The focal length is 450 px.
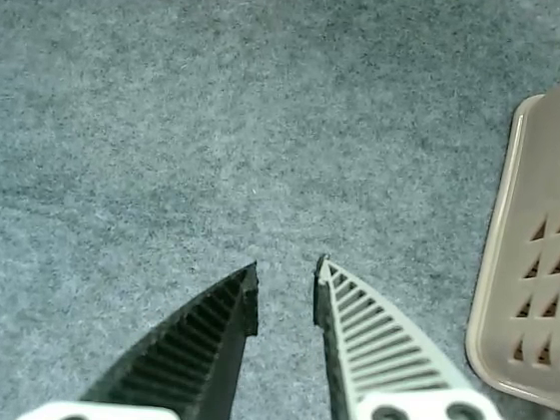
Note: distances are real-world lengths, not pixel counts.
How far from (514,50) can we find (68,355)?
0.26 metres

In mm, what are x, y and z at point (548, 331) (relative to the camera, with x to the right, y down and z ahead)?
(87, 40, 147)

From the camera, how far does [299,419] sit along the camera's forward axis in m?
0.18

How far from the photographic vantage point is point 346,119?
0.22 metres

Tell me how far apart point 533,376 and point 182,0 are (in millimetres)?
226

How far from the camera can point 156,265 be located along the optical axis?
19.6 cm

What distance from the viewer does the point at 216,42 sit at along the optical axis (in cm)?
22.4

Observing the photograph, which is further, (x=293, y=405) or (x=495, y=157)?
(x=495, y=157)

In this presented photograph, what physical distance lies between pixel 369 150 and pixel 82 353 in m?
0.15

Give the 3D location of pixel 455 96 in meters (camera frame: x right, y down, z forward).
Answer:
(0.088, -0.057, 0.225)

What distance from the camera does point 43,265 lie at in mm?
193

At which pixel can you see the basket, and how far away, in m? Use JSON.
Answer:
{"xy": [543, 270], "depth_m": 0.161}

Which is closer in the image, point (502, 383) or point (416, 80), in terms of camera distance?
point (502, 383)

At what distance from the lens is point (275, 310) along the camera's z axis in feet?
0.64

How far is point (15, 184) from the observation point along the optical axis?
0.20 meters

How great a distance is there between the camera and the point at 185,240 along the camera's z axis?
7.84 inches

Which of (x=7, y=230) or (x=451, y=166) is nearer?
(x=7, y=230)

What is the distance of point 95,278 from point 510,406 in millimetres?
184
